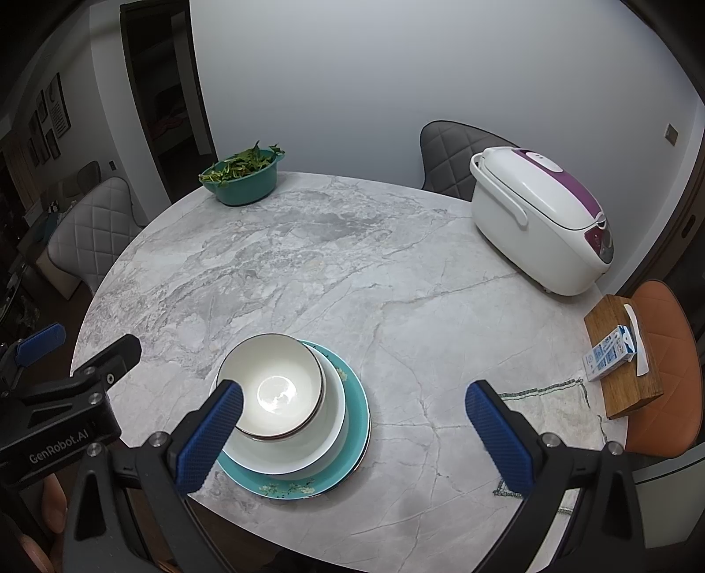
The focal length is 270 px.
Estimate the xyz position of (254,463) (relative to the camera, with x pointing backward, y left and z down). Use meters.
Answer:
(-0.240, 0.106, 0.168)

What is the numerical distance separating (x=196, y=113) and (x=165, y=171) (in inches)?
33.82

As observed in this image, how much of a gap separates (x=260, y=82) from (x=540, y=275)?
48.72 inches

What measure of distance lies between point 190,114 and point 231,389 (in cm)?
361.6

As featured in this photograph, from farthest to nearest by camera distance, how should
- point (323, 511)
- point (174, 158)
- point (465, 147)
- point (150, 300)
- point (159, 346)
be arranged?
point (174, 158) > point (465, 147) > point (150, 300) > point (159, 346) > point (323, 511)

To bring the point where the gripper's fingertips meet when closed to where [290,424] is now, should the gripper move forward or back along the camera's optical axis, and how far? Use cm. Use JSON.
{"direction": "forward", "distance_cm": 11.2}

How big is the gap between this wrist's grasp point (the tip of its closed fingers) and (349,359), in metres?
0.267

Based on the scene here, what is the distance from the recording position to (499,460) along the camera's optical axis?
7.6 centimetres

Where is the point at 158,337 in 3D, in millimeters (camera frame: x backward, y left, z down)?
(-408, 364, 58)

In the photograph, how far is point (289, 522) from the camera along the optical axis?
10.01 inches

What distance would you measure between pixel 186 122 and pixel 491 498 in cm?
440.8

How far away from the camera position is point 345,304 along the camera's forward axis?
45.0 cm

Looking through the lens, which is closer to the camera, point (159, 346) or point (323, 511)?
point (323, 511)

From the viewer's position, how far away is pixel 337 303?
0.450m

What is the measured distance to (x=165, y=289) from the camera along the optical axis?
47.4 centimetres

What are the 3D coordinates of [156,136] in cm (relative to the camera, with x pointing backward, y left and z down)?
(-231.5, 261.5, -224.6)

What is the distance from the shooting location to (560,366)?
369 mm

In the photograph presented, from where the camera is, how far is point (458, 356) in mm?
392

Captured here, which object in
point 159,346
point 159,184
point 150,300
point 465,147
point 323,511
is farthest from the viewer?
point 159,184

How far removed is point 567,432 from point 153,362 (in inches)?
27.85

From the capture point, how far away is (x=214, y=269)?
0.503 m

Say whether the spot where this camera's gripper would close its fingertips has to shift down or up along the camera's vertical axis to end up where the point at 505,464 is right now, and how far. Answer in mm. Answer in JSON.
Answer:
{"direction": "down", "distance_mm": 19}

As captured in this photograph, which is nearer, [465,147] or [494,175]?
[494,175]

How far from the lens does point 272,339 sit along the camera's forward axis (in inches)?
11.46

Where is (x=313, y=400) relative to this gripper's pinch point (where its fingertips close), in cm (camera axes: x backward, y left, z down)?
(-12.7, 4.1, 5.7)

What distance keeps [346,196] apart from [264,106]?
75.8cm

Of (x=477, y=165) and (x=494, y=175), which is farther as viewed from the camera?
(x=477, y=165)
